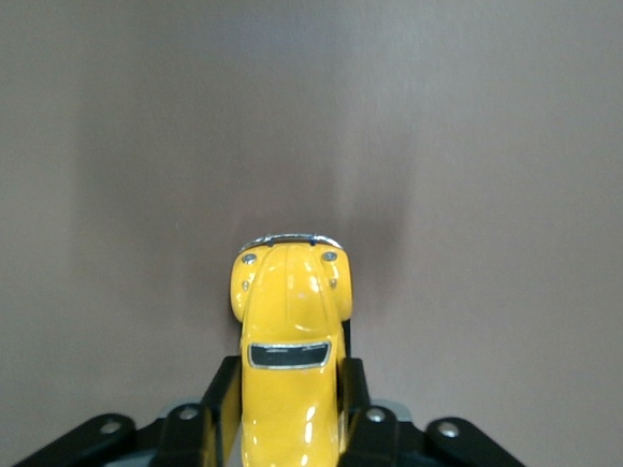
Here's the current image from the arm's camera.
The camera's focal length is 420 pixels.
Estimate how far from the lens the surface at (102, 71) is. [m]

around 0.167 m

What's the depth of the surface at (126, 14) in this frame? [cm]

around 16.5 cm

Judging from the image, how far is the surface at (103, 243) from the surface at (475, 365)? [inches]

around 6.5 in

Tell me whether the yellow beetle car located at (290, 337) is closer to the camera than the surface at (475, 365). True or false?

true

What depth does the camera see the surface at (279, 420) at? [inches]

around 5.7 in

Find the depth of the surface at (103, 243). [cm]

around 17.2 cm

